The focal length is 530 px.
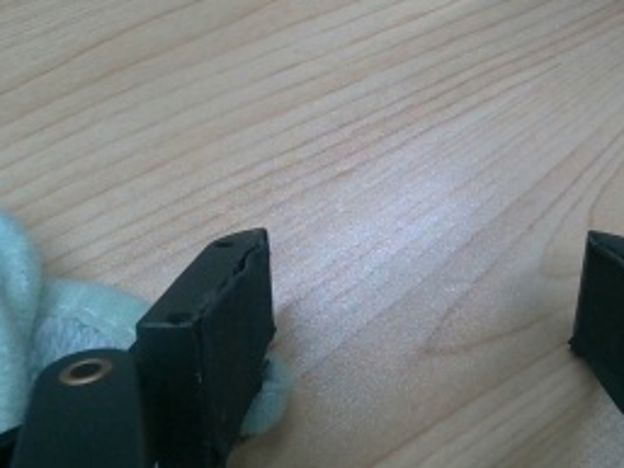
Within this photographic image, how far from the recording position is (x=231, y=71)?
14.8 centimetres

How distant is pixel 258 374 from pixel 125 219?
57mm

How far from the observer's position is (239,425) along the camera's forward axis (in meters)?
0.078

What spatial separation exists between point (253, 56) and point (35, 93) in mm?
59

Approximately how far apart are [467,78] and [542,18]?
3.5 cm

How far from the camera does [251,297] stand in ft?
0.275

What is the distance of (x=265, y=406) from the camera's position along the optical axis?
0.315 ft

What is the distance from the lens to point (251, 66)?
0.148 metres

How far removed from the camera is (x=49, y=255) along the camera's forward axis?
12.3cm

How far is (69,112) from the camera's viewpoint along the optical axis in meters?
0.145

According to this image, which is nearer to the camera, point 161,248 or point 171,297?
point 171,297

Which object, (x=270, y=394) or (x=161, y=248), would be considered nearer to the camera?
(x=270, y=394)

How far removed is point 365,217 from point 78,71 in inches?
3.64

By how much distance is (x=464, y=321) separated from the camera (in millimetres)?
104

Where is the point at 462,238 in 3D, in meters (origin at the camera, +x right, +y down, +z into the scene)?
(0.033, 0.001, 0.114)

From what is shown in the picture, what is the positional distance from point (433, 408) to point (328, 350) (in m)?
0.023

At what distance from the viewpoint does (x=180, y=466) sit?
69 mm

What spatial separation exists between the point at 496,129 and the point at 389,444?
8.0cm

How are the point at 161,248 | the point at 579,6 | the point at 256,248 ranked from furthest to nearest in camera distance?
1. the point at 579,6
2. the point at 161,248
3. the point at 256,248

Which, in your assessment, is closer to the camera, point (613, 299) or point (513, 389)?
point (613, 299)

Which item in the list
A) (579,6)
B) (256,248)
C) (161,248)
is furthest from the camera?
(579,6)

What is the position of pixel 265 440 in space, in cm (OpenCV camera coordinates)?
(-0.8, 3.8, 9.7)

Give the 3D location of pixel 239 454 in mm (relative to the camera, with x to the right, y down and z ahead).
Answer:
(-13, 40, 97)
